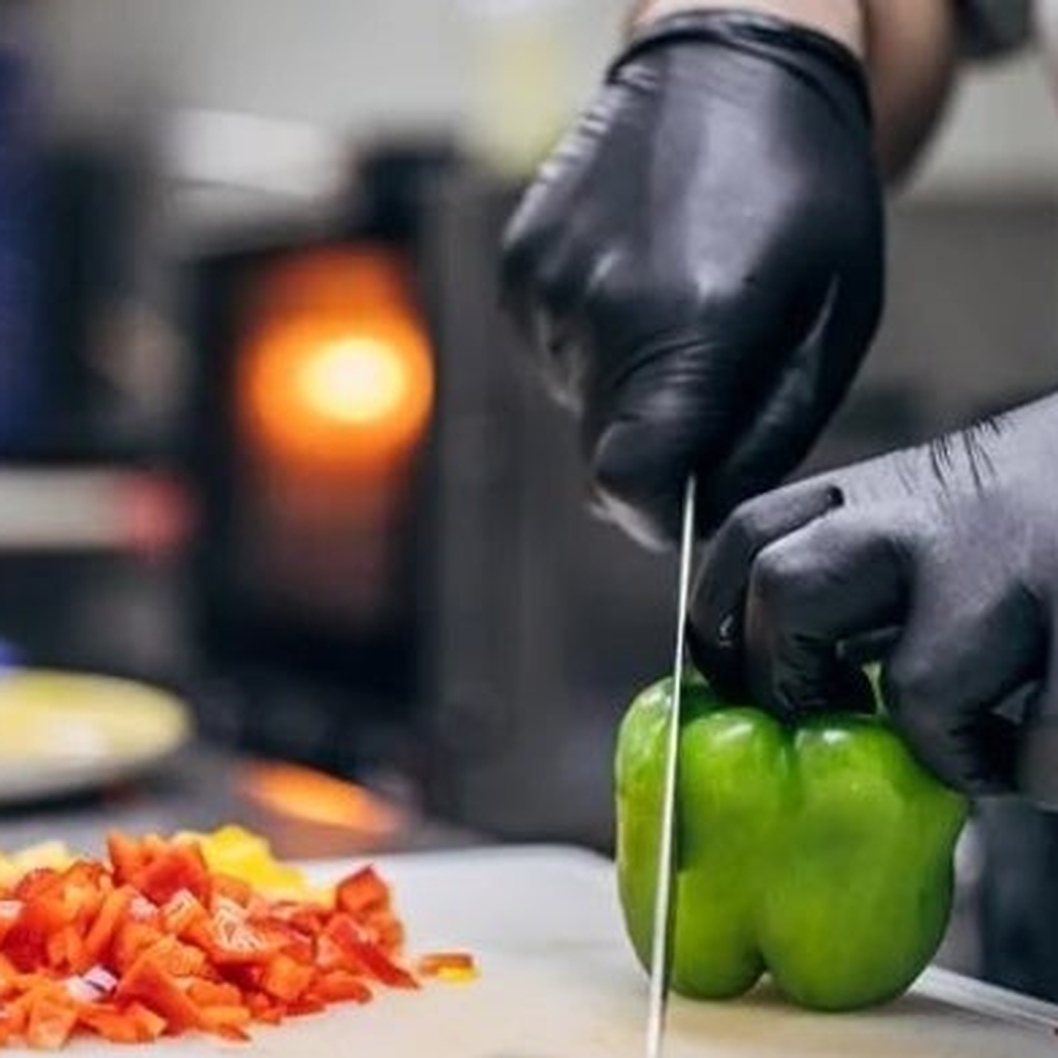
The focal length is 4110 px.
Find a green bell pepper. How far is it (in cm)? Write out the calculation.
Position in the image: (786, 851)
Edges: (618, 767), (945, 929)
Size in the image = sqrt((945 - 618)**2 + (929 - 767)**2) = 365 px
True size ~ 10.2 cm
Distance = focal length * true size / size in the image = 4110 * 10.2 / 365 = 114.9 cm
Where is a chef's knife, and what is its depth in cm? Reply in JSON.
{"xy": [669, 815], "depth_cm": 113.7}
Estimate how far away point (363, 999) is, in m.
1.149
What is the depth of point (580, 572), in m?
2.132
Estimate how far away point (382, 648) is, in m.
2.243
